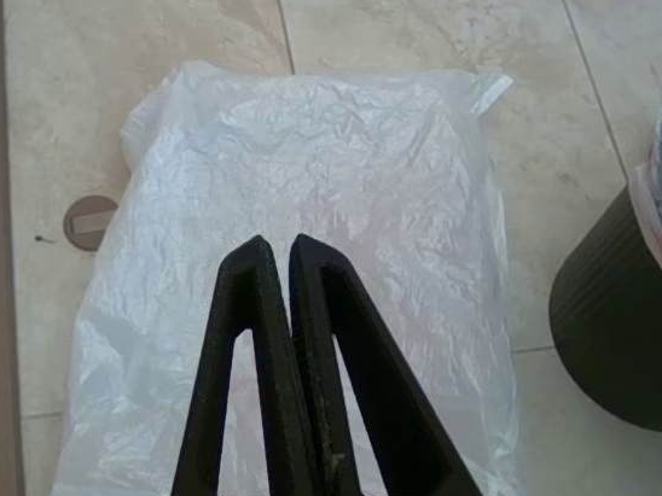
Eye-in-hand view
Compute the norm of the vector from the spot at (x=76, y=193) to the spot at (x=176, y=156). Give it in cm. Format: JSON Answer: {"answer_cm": 13.9}
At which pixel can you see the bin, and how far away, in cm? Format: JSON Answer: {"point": [639, 337], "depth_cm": 60.4}
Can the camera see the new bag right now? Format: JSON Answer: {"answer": true}
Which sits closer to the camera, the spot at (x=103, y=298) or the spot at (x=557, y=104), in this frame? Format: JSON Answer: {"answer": "spot at (x=103, y=298)"}
